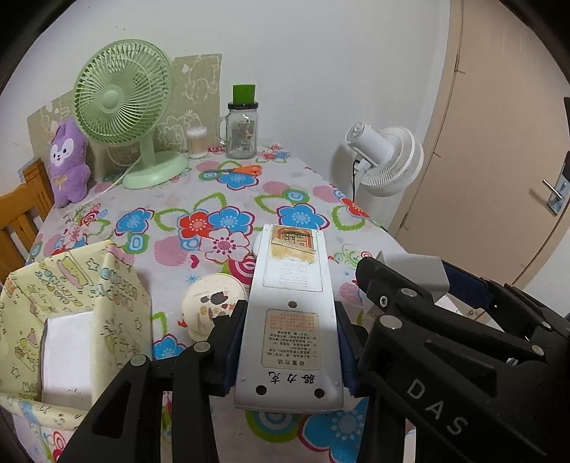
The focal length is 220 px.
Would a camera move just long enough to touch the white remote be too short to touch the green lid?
yes
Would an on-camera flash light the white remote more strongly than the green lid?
yes
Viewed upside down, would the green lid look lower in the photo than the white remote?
yes
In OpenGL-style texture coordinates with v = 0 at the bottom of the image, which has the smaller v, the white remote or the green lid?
the white remote
